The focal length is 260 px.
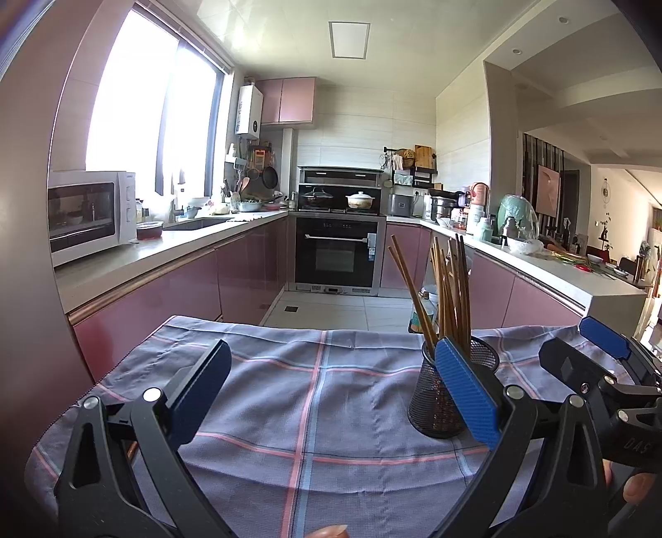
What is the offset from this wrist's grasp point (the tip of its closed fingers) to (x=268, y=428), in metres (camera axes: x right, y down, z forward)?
(-0.071, 0.142, 0.104)

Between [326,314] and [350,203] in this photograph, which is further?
[350,203]

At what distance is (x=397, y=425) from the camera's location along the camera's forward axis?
0.25 m

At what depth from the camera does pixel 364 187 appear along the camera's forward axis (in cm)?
258.6

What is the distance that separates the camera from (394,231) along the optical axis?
229.4 centimetres

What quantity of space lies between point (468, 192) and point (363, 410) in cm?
189.4

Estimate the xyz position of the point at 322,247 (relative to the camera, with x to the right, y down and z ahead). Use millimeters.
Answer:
(-95, -188, 2400)

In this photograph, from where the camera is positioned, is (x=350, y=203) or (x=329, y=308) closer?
(x=329, y=308)

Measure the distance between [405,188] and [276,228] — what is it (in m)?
1.56

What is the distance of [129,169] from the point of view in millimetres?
1030

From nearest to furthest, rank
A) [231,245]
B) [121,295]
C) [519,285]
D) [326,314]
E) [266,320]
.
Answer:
[121,295] < [519,285] < [231,245] < [266,320] < [326,314]

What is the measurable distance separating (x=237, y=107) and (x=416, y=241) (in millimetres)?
2179

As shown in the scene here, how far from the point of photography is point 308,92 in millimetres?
2231

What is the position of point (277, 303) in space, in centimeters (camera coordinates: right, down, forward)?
(-49.4, 32.3, 221.9)

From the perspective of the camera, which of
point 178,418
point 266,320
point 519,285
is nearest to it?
point 178,418

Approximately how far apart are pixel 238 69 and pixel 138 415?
2795 mm

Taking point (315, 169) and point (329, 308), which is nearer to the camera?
point (329, 308)

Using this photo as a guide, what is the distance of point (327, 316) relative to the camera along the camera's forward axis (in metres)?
2.07

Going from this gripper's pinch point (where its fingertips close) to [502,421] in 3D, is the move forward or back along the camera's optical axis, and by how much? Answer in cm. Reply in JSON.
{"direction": "back", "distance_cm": 7.3}

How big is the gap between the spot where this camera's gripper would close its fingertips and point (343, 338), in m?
0.31

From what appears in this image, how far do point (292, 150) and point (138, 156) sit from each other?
1810 millimetres

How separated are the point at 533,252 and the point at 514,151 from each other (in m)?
1.08

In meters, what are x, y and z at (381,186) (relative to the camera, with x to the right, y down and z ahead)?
(0.538, -0.888, 2.661)

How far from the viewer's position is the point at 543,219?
2.67m

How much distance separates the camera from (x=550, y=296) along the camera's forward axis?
628 millimetres

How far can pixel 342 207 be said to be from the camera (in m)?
2.52

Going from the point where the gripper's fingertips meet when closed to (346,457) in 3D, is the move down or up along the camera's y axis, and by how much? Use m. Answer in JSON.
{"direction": "down", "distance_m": 0.158}
